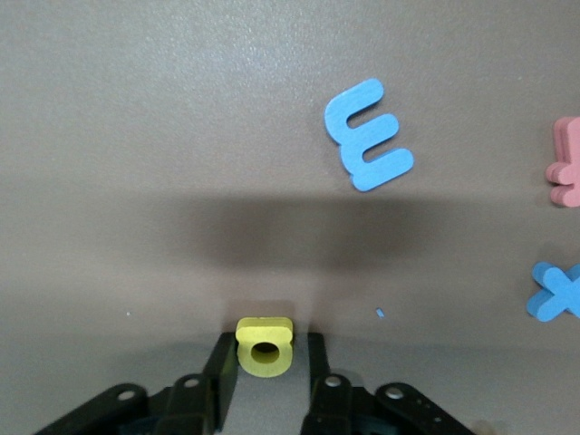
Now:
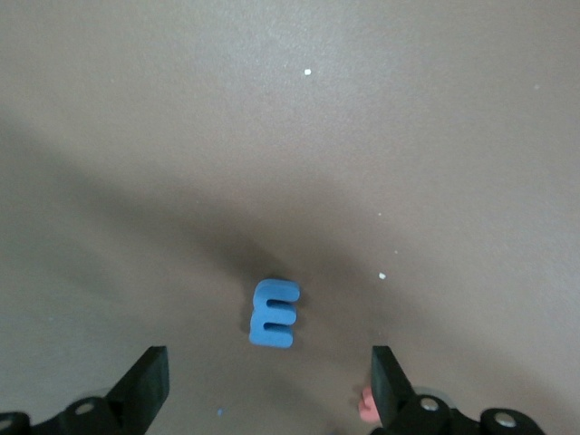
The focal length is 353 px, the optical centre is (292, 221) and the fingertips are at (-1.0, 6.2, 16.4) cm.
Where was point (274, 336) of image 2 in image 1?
[384, 162]
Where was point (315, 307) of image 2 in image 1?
[415, 95]
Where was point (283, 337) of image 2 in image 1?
[397, 156]
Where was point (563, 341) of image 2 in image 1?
out of view
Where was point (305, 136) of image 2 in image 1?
out of view
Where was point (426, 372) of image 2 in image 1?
out of view
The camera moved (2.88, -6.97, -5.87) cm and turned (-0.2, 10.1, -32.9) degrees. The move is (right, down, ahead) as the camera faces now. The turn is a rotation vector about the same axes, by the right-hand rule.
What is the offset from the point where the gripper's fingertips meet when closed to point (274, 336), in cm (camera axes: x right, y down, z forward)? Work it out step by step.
In image 1: (384, 162)
Lens distortion: small
Corrected for the turn = (384, 162) rotated by (0.2, -10.1, 32.9) degrees = (340, 203)
Disparity in y = 203 - 336 = -133 px
Pixels from centre = 203 - 221 = -18 px
Depth = (focal length × move down - pixels from centre × move ahead) / disparity = (353 × (-6.97) - (-18) × (-5.87)) / (-133) = (-2460.41 - 105.66) / (-133) = -2566.07 / (-133) = 19.3 cm
Right of the camera = (x - centre x) × depth / focal length = (274 - 292) × 19.3 / 353 = -1.0 cm
Down from the camera = (y - centre y) × depth / focal length = (336 - 221) × 19.3 / 353 = 6.3 cm
From the fingertips = (right, down, depth) - fingertips = (-1.0, 6.3, 19.3) - (-1.0, 6.2, 16.4) = (0.0, 0.1, 2.9) cm
Between the fingers? no
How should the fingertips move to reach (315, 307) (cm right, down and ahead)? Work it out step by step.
In image 1: (415, 95)
Lens distortion: small
Corrected for the turn = (415, 95) rotated by (0.2, -10.1, 32.9) degrees = (397, 166)
Disparity in y = 166 - 307 = -141 px
Pixels from centre = 166 - 221 = -55 px
Depth = (focal length × move down - pixels from centre × move ahead) / disparity = (353 × (-6.97) - (-55) × (-5.87)) / (-141) = (-2460.41 - 322.85) / (-141) = -2783.26 / (-141) = 19.7 cm
Right of the camera = (x - centre x) × depth / focal length = (315 - 292) × 19.7 / 353 = 1.3 cm
Down from the camera = (y - centre y) × depth / focal length = (307 - 221) × 19.7 / 353 = 4.8 cm
From the fingertips = (right, down, depth) - fingertips = (1.3, 4.8, 19.7) - (-1.0, 6.2, 16.4) = (2.3, -1.4, 3.3) cm
Between the fingers? no
